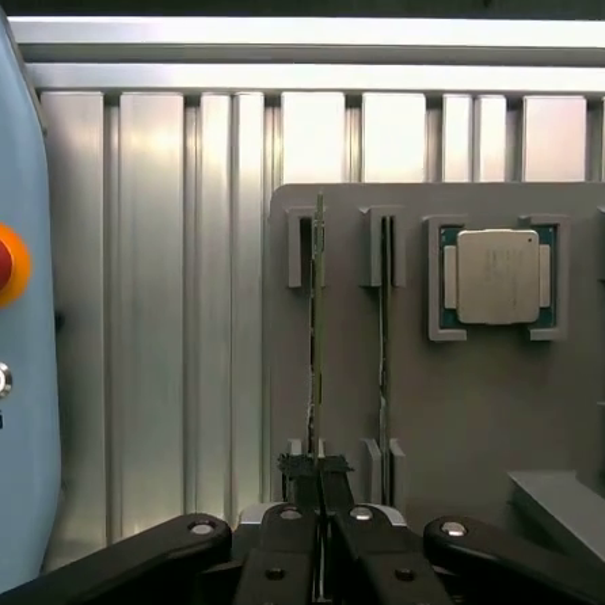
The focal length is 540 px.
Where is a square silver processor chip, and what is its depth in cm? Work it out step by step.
Position in the image: (499, 258)
Edge pixels: (498, 229), (498, 323)
Size in pixels = 323 - 229 = 94 px
True size ~ 4.3 cm
Depth = focal length * true size / size in pixels = 540 * 4.3 / 94 = 24.7 cm
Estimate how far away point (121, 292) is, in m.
0.265
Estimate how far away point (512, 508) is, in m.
0.263
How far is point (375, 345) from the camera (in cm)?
26.0
